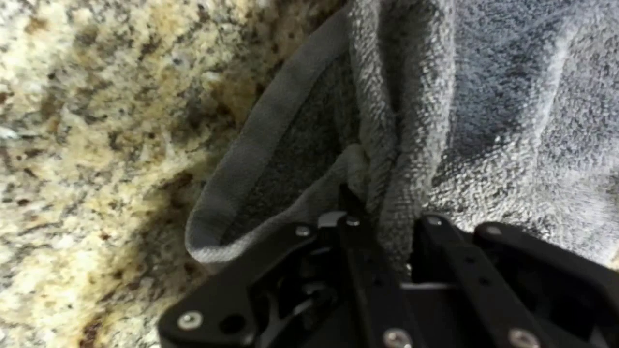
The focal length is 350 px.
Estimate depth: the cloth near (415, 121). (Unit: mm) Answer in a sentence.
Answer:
From the lens, the cloth near (415, 121) is about 135 mm away.
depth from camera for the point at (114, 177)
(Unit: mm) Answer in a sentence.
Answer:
From the viewpoint of this photo, the point at (114, 177) is 181 mm away.
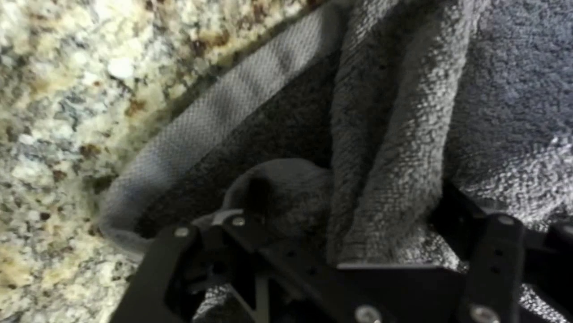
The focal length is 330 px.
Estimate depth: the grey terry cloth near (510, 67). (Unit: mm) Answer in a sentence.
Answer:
From the lens, the grey terry cloth near (510, 67) is about 158 mm away.
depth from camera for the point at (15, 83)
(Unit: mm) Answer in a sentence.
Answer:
From the viewpoint of this photo, the point at (15, 83) is 140 mm away.
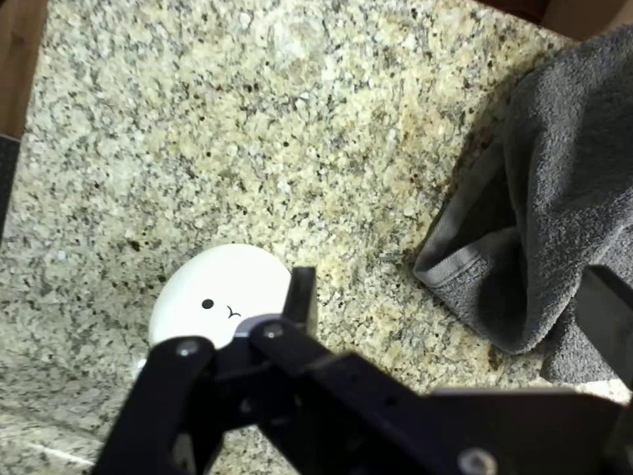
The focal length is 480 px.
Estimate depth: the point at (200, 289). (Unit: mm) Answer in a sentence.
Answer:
From the lens, the point at (200, 289) is about 381 mm away.
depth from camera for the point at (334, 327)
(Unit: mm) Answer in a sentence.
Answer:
From the viewpoint of this photo, the point at (334, 327) is 495 mm away.
